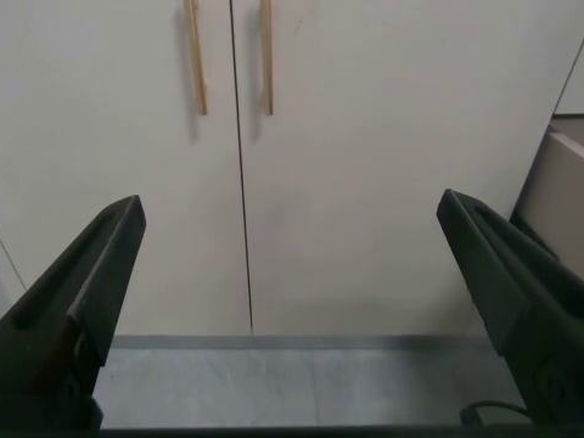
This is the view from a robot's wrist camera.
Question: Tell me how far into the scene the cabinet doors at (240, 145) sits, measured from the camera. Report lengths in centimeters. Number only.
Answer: 48.3

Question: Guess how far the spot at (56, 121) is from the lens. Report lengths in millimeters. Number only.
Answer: 446

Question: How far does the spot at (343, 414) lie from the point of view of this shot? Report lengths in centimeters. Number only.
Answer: 68.1

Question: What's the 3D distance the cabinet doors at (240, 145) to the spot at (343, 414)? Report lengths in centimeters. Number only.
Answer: 49.2

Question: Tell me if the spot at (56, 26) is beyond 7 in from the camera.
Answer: Yes.

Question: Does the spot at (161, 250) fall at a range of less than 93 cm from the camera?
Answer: Yes.

